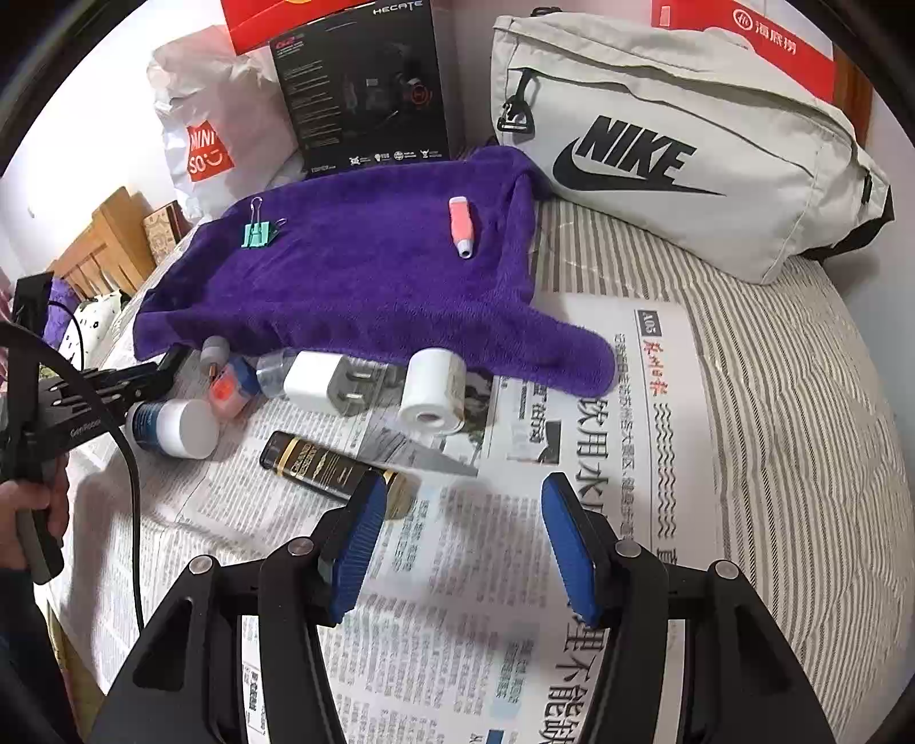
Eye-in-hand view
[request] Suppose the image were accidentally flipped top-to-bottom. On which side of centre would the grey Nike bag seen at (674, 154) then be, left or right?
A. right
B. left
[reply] A
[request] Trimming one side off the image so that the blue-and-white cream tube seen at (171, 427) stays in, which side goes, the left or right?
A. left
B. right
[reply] B
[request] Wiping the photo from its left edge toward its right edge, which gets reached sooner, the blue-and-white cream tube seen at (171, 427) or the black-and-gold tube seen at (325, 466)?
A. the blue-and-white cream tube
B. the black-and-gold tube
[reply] A
